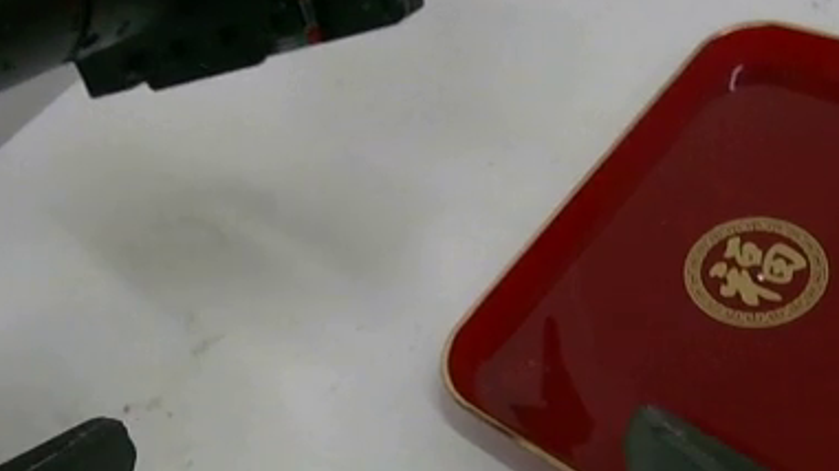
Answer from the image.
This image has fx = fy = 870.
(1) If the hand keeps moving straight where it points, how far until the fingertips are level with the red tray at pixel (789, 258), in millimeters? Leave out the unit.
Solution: 165
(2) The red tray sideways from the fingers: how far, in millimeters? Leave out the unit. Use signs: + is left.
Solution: -164
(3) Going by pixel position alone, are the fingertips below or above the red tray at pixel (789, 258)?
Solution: below
